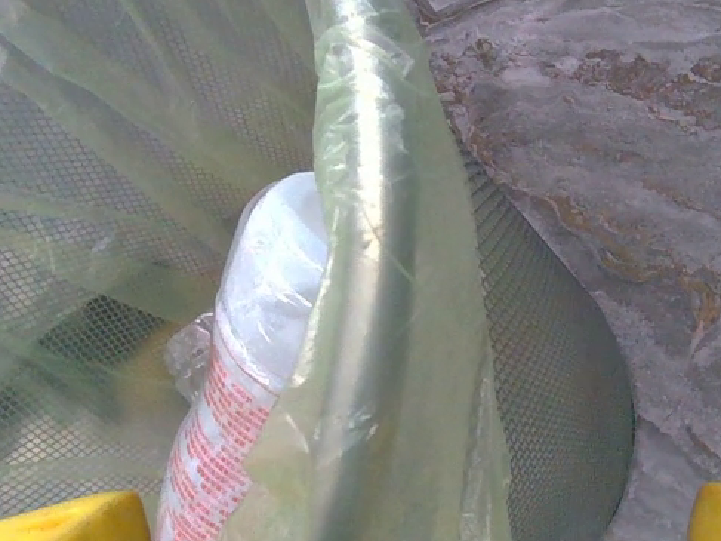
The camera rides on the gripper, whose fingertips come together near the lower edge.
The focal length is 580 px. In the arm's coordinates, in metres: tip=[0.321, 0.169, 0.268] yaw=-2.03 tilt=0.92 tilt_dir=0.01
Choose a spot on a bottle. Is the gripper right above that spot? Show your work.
Bottle: pixel (271, 277)
Going straight down, the gripper lands at: (420, 516)
Offset right in the image: about -0.025 m
Offset up in the image: about 0.043 m
Image right, in the arm's axes = (cos(yaw), sin(yaw)) = (cos(-2.03), sin(-2.03)) = (-0.443, -0.896)
Image up, in the arm's axes = (-sin(yaw), cos(yaw)) = (0.896, -0.443)
Move = offset right * image right + offset up * image up = -0.025 * (-0.443, -0.896) + 0.043 * (0.896, -0.443) = (0.050, 0.003) m
New position = tip + move = (0.321, 0.169) + (0.050, 0.003) = (0.371, 0.172) m
Distance to move = sqrt(0.050^2 + 0.003^2) = 0.050 m
Lined up (within 0.02 m)? 0.050 >= 0.02, so no
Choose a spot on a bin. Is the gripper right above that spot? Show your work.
Bin: pixel (131, 85)
Going straight down, the gripper lands at: (420, 516)
Offset right in the image: about -0.129 m
Offset up in the image: about 0.153 m
Image right, in the arm's axes = (cos(yaw), sin(yaw)) = (cos(-2.03), sin(-2.03)) = (-0.443, -0.896)
Image up, in the arm's axes = (-sin(yaw), cos(yaw)) = (0.896, -0.443)
Move = offset right * image right + offset up * image up = -0.129 * (-0.443, -0.896) + 0.153 * (0.896, -0.443) = (0.194, 0.048) m
New position = tip + move = (0.321, 0.169) + (0.194, 0.048) = (0.515, 0.217) m
Distance to move = sqrt(0.194^2 + 0.048^2) = 0.200 m
Lined up (within 0.02 m)? 0.200 >= 0.02, so no
